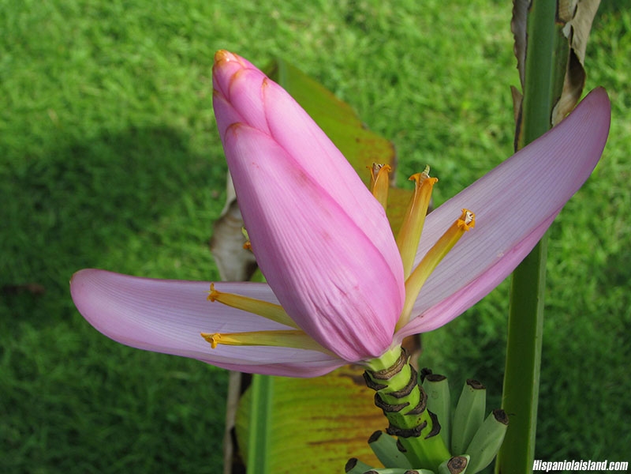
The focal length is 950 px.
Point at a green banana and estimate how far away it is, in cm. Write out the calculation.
Pixel: (468, 415)
Edges: (457, 454), (477, 381)
Apparent size = sqrt((477 - 457)^2 + (454 - 381)^2) = 76 px
True size: about 2.7 cm
Distance from the camera = focal length * true size / apparent size = 950 * 2.7 / 76 = 33.8 cm
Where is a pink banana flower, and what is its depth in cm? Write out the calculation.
Pixel: (338, 245)
Edges: (82, 312), (599, 158)
Apparent size = sqrt((599 - 82)^2 + (312 - 158)^2) = 539 px
True size: about 16.1 cm
Distance from the camera = focal length * true size / apparent size = 950 * 16.1 / 539 = 28.4 cm
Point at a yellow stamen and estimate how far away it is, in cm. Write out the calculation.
Pixel: (266, 340)
Edges: (199, 333), (332, 352)
Apparent size = sqrt((332 - 199)^2 + (352 - 333)^2) = 134 px
True size: about 4.1 cm
Distance from the camera = focal length * true size / apparent size = 950 * 4.1 / 134 = 29.1 cm
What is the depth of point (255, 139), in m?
0.255
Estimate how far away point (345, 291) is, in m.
0.266
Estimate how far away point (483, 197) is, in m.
0.306
